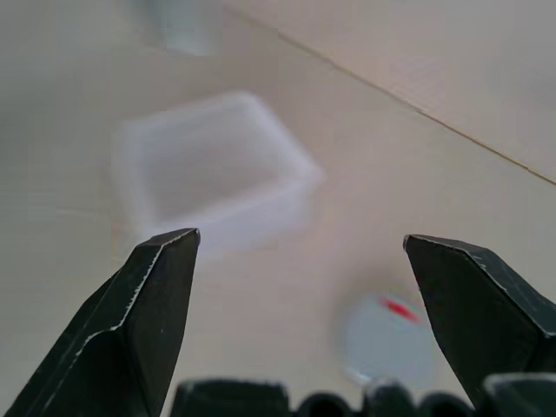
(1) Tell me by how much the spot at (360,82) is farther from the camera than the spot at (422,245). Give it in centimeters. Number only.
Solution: 26.2
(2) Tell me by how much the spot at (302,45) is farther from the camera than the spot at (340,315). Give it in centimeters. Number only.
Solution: 20.5
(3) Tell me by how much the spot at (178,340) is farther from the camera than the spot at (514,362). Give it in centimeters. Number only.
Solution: 2.1
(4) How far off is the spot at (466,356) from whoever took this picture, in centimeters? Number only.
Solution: 7.4
